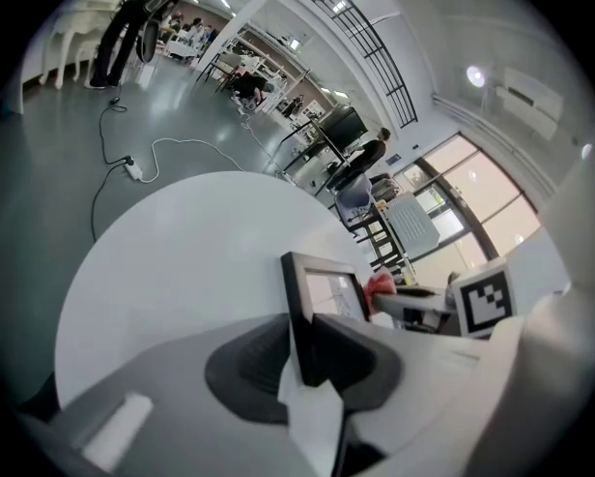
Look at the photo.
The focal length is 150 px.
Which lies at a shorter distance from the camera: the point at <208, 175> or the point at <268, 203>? In this photo, of the point at <208, 175> and the point at <268, 203>, the one closer to the camera is the point at <208, 175>.
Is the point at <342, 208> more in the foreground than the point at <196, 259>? no
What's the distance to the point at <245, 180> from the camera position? The z-distance from the camera to the point at <245, 180> is 15 cm.
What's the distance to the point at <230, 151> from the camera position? From the lens, the point at <230, 151> is about 128 cm away.
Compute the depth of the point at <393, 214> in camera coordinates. The range from the camera to the point at <393, 214> is 96 cm.
